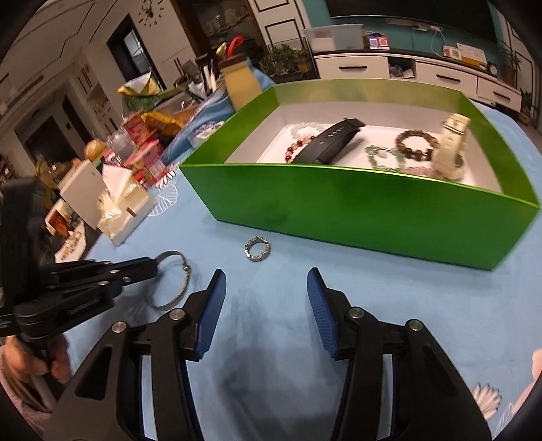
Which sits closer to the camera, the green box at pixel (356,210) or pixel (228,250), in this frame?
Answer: The green box at pixel (356,210).
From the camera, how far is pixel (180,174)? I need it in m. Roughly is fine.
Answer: 0.32 metres.
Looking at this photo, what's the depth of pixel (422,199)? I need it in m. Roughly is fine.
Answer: 0.09 metres.
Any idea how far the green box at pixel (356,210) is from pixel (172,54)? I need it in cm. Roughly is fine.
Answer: 305 centimetres.
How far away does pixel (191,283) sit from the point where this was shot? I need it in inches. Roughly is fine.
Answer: 7 inches.
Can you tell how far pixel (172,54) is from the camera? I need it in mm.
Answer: 1852 millimetres.
